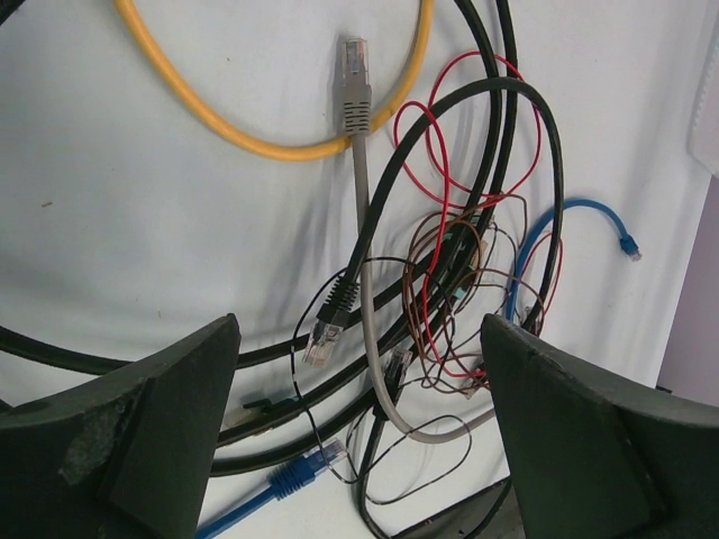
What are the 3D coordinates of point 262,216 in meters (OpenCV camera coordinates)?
(-0.045, -0.025, 0.196)

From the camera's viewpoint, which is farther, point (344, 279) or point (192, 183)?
point (344, 279)

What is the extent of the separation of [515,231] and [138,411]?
299mm

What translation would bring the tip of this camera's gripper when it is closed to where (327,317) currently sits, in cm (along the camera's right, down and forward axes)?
(-1.4, 0.2, 4.5)

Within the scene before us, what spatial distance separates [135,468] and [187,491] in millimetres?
29

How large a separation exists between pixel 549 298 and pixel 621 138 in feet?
0.566

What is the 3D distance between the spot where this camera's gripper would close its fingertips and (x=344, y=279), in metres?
0.052

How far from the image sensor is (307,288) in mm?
220

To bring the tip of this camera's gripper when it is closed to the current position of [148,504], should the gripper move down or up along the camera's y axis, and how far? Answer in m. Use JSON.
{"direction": "down", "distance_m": 0.029}

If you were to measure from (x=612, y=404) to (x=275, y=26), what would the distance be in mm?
182

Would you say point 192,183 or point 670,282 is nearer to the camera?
point 192,183

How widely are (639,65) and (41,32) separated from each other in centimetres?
46.2

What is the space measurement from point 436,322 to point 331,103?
14.7 centimetres

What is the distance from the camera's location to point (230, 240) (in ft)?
0.620

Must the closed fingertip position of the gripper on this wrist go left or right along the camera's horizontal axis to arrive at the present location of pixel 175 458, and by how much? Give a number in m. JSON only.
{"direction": "left", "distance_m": 0.041}

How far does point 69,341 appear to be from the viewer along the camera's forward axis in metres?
0.158

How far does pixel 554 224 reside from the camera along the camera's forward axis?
0.332 metres

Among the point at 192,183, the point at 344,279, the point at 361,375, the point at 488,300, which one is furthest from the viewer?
the point at 488,300

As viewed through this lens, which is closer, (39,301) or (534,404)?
(534,404)

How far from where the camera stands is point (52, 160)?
0.470ft

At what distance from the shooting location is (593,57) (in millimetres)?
348

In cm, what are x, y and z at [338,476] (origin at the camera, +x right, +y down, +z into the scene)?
(-1.5, 12.3, 26.3)

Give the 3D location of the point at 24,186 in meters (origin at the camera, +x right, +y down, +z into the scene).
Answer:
(-0.110, -0.028, 0.140)

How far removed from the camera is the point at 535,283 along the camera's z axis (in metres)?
0.367

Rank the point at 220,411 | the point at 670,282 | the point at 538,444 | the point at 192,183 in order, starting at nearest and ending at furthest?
the point at 538,444, the point at 220,411, the point at 192,183, the point at 670,282

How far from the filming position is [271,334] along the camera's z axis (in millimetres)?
212

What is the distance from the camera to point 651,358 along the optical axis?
0.626 meters
